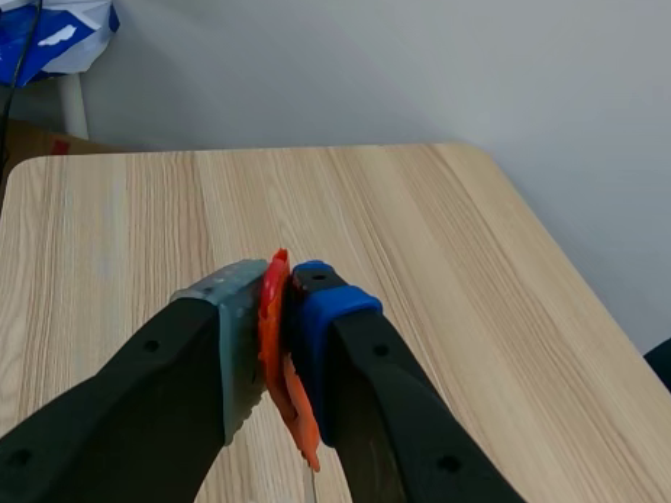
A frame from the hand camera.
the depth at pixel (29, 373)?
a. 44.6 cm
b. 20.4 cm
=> a
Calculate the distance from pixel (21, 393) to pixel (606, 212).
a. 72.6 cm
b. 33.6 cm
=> a
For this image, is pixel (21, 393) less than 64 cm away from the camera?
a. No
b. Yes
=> b
